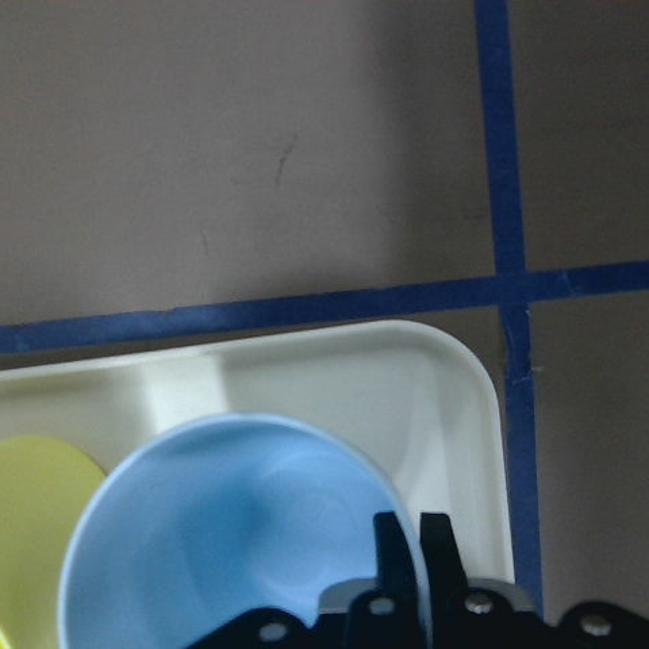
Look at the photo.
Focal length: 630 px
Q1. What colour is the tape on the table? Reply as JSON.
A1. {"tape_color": "blue"}

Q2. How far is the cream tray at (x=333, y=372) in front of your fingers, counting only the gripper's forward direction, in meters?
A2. 0.060 metres

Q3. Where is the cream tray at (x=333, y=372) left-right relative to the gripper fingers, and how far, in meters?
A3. 0.023 metres left

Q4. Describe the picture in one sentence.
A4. A black gripper holds the rim of a light-blue cup over a cream tray, next to a yellow object, on a grey surface marked with blue tape.

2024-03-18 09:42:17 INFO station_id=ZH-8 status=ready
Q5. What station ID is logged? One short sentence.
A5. The logged station ID is ZH-8.

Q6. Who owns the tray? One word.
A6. Unknown

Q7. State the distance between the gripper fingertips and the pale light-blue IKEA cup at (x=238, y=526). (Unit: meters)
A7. 0.064 metres

